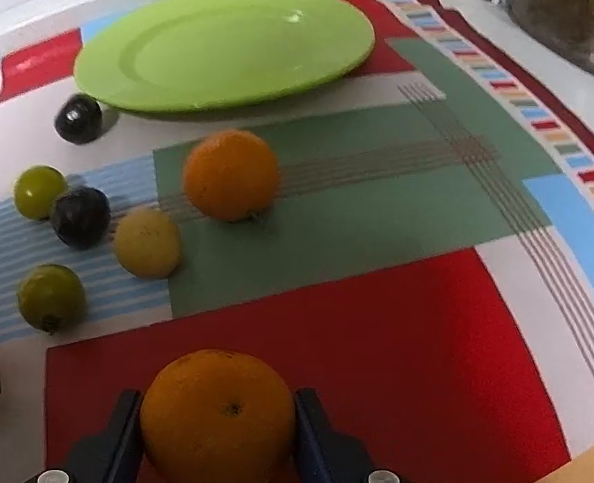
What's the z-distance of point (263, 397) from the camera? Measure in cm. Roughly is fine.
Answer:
About 9 cm
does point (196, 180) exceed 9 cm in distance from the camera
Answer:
Yes
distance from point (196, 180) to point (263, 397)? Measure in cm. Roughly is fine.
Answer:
About 10 cm
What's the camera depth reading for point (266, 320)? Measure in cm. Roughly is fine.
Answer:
About 15 cm
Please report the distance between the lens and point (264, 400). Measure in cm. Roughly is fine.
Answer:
About 9 cm
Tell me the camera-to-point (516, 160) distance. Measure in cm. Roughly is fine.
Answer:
About 22 cm
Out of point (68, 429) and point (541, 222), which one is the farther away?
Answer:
Point (541, 222)
